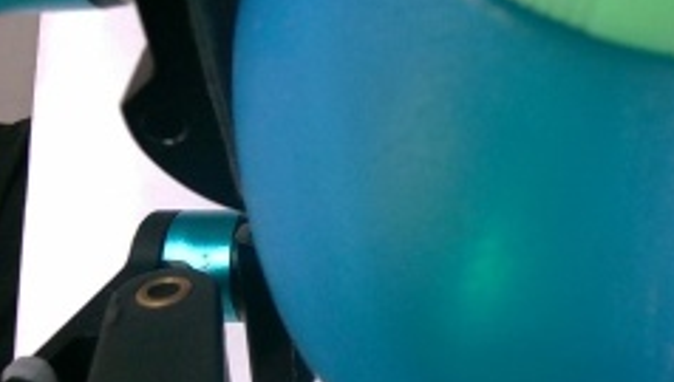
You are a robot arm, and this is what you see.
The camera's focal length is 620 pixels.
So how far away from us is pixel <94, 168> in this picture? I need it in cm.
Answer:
~28.2 centimeters
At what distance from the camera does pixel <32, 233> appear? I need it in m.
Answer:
~0.268 meters
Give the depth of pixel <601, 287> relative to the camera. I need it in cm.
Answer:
~5.4 centimeters
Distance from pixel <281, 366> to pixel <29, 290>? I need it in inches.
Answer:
~7.3 inches
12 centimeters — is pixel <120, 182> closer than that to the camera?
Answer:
no
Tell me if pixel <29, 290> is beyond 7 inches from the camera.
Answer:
yes
